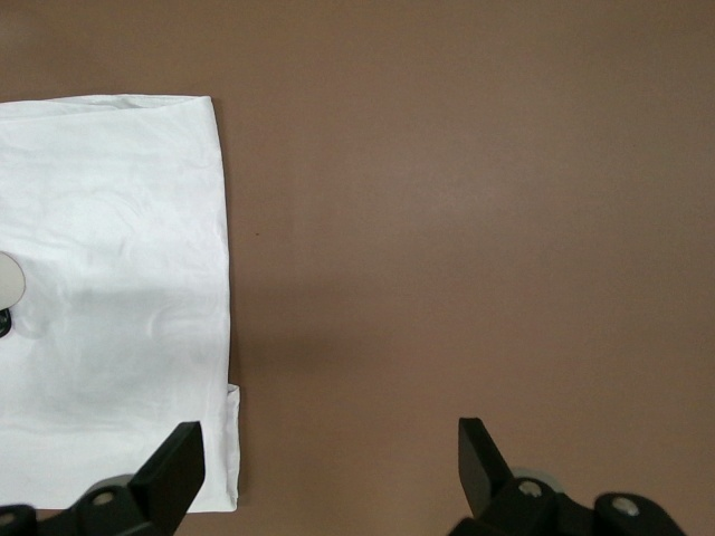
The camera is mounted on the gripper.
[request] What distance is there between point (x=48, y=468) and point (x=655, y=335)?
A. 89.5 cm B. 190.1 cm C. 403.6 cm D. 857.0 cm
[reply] A.
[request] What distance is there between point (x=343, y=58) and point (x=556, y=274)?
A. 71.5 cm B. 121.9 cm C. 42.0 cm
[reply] C.
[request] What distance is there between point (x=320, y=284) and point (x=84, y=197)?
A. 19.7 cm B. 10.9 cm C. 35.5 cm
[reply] C.
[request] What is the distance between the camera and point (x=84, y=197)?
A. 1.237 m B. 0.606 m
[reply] B.
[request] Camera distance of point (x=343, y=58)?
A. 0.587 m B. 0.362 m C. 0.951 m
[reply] A.
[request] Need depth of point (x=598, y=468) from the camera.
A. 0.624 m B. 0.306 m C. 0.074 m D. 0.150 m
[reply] A.
